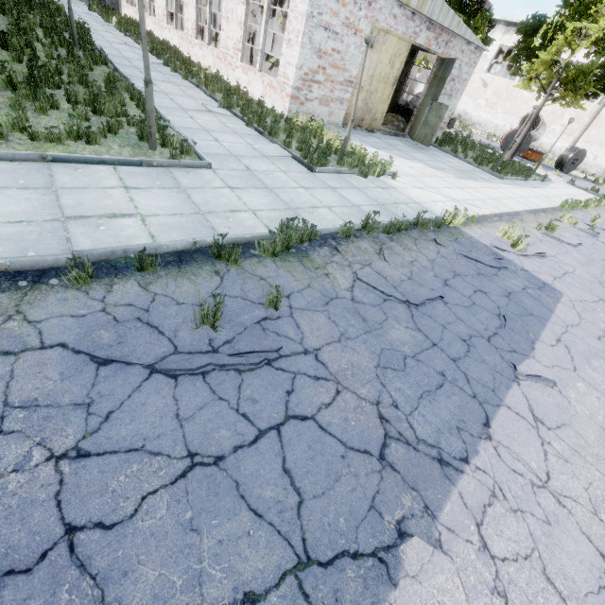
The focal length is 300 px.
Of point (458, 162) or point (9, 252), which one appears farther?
point (458, 162)

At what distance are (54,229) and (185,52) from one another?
2301 cm

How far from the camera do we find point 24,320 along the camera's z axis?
2.99 meters

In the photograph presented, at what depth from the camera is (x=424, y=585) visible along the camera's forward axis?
7.25 feet

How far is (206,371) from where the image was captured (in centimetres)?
309

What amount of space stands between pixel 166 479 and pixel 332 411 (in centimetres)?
159

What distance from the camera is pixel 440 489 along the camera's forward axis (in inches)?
111

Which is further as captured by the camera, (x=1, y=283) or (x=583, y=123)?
(x=583, y=123)

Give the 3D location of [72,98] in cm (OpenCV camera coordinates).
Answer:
(-592, -524, 778)

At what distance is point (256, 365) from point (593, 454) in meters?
4.12

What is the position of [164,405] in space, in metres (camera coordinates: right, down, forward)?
(-1.24, 0.93, 2.73)

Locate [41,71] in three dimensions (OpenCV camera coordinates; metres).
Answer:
(-7.18, -6.35, 8.31)

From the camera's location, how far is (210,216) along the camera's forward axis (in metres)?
5.41

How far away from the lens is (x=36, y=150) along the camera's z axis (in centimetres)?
557

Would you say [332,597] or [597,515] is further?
[597,515]

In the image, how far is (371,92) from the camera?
15.2 meters

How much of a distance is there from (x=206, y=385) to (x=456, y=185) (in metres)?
13.0

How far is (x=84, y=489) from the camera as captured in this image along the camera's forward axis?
2148 mm

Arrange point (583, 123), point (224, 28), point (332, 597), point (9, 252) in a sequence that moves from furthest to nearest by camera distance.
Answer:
point (583, 123) > point (224, 28) > point (9, 252) > point (332, 597)

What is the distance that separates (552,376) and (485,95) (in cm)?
4425

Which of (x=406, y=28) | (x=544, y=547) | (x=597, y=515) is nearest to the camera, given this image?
(x=544, y=547)

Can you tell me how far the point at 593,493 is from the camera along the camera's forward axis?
10.5 ft

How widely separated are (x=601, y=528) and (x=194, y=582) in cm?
374
